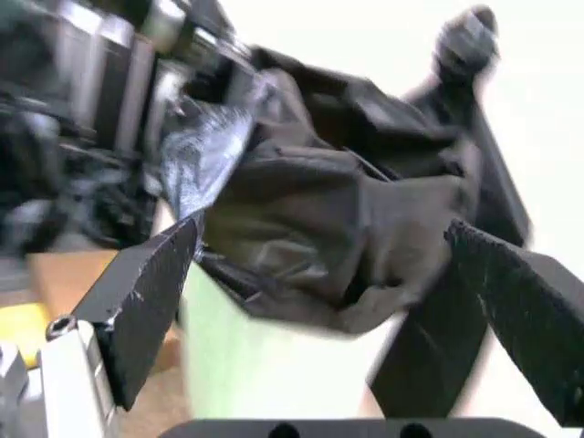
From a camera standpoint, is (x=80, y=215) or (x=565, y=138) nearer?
(x=565, y=138)

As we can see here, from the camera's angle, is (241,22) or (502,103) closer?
(502,103)

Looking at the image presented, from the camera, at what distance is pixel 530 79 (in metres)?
0.37

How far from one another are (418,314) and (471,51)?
26.5 centimetres

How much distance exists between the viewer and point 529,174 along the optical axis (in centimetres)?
37.0

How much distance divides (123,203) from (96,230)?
105 mm

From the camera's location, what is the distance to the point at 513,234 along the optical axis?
1.069 ft

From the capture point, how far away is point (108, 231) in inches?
38.78

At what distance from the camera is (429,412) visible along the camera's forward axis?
0.38 metres

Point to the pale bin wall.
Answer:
[273,364]

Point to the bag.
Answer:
[338, 229]

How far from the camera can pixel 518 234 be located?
32.3cm

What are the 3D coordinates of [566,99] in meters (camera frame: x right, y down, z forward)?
(0.333, -0.110, 0.353)

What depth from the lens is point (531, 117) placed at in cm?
37.1

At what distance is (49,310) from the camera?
1.923ft

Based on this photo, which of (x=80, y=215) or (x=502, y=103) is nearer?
(x=502, y=103)

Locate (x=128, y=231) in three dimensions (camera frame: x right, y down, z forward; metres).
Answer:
(-0.554, 0.024, 1.012)

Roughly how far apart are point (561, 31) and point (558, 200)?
155mm

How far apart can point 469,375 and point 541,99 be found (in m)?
0.27
